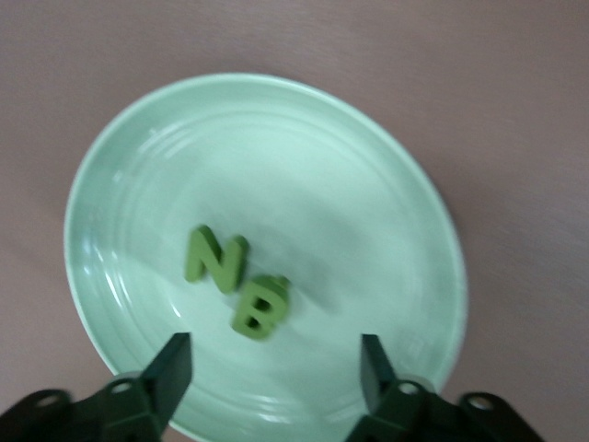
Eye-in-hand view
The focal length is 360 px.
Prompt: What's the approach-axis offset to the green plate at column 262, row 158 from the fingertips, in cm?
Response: 1.9 centimetres

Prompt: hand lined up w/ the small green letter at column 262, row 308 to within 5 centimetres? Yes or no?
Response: yes

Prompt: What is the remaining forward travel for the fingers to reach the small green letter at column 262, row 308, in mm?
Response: 17 millimetres

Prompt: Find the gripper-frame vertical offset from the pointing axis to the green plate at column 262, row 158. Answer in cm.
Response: up by 9.3 centimetres

